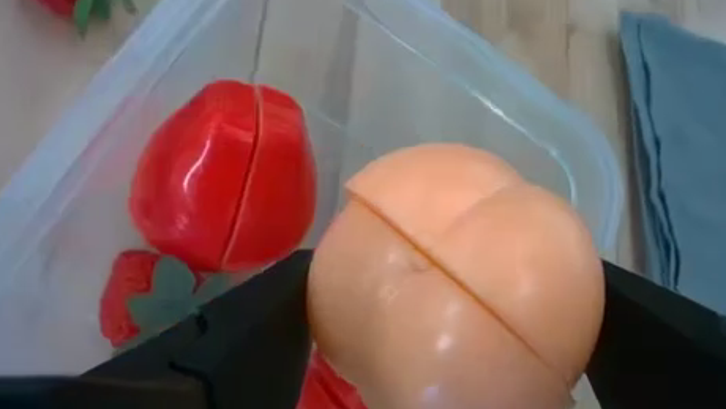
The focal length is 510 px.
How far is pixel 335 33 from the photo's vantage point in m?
0.24

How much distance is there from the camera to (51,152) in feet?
0.40

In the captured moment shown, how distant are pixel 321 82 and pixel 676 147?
0.728 ft

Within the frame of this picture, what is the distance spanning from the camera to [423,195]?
0.09 m

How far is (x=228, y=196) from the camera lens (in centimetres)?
15.1

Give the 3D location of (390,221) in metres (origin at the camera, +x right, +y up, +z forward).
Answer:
(0.005, -0.003, 0.084)

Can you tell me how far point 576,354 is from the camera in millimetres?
78

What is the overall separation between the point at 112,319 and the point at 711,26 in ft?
1.42

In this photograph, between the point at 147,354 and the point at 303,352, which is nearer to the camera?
the point at 147,354

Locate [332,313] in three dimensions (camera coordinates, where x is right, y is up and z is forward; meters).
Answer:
(-0.005, -0.018, 0.088)

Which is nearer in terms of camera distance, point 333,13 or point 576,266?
point 576,266

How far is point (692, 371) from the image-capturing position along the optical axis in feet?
0.21

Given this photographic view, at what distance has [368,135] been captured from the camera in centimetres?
23.4

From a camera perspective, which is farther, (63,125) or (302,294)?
(63,125)

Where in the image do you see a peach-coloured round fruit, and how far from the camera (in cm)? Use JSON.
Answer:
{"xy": [455, 281], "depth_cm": 7.8}

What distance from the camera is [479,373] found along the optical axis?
0.251 feet

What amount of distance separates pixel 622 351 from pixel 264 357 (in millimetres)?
57

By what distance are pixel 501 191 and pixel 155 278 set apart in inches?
4.29
